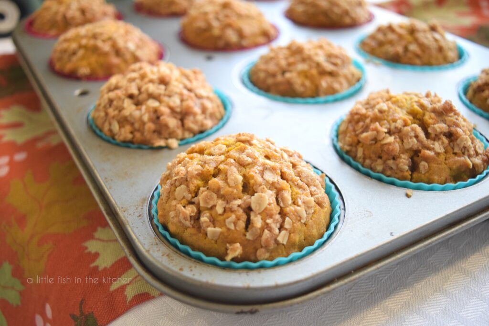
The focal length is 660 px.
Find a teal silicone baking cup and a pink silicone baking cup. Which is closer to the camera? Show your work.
Teal silicone baking cup: pixel (260, 263), depth ≈ 23.8 cm
Pink silicone baking cup: pixel (94, 78), depth ≈ 38.2 cm
Compare the depths: 23.8 < 38.2
Answer: teal silicone baking cup
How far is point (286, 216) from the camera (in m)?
0.25
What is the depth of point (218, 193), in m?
0.25
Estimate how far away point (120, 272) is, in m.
0.27
